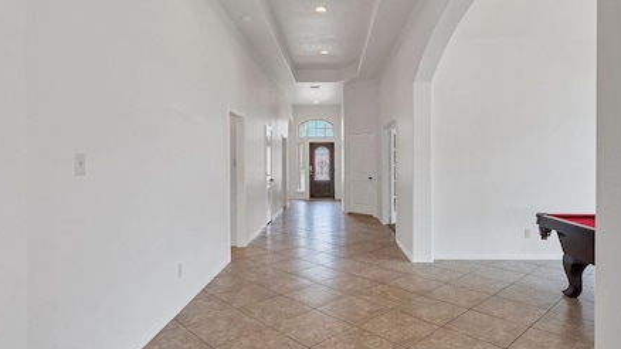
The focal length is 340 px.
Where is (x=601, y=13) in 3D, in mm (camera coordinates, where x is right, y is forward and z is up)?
(1087, 1209, 599)

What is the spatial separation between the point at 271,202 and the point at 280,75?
110 inches

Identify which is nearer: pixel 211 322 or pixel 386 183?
pixel 211 322

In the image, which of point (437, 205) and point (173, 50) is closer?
point (173, 50)

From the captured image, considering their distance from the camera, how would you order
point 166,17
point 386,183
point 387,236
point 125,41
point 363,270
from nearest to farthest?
point 125,41 → point 166,17 → point 363,270 → point 387,236 → point 386,183

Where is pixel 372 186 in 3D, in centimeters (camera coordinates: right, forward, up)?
(153, 826, -28)

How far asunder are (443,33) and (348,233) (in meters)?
3.89

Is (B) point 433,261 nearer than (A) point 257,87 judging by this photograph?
Yes

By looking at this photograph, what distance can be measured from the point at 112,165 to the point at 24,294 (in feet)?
3.24

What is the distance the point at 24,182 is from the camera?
1.28 m

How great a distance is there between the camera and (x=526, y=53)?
14.0ft

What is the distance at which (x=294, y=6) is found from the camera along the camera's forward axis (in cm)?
473

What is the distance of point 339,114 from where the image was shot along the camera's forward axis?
1168 centimetres

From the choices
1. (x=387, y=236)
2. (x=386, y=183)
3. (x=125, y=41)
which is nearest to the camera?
(x=125, y=41)

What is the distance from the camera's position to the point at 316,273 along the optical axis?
407 centimetres

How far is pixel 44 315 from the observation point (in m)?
1.64

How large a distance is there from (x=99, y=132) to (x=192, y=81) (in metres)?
1.44

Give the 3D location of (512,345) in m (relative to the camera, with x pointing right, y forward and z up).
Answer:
(1.44, 2.40, -1.21)

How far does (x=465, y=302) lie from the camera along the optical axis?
313 centimetres

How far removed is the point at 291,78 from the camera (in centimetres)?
751

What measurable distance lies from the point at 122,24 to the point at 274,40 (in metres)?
3.21

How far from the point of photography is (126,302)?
2292 millimetres

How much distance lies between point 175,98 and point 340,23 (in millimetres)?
3406
